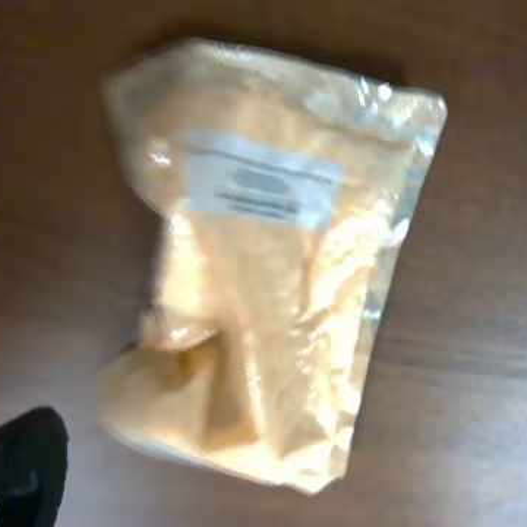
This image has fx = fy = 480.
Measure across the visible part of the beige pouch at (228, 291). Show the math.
True size ≈ 19.6 cm
Edge pixels: (185, 459), (288, 58)
Apparent size = √((288 − 185)² + (459 − 58)²) = 414 px
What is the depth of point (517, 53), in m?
0.215
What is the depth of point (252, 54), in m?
0.203
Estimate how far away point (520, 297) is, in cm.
25.4
